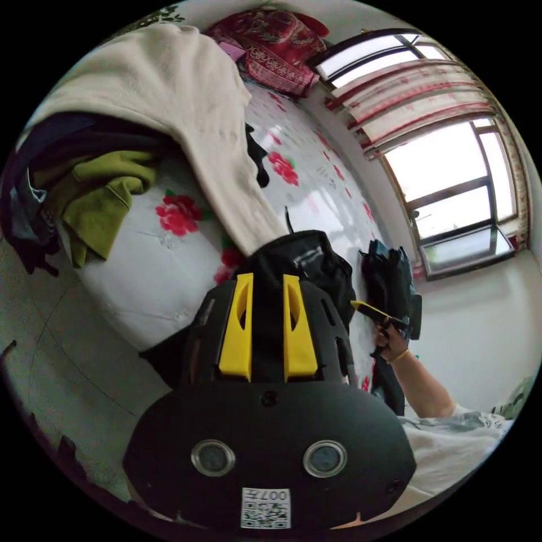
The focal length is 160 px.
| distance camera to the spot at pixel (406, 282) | 62.6 cm |
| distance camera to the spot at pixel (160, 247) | 19.9 cm |
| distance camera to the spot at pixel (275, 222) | 36.5 cm |
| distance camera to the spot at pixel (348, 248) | 66.7 cm |
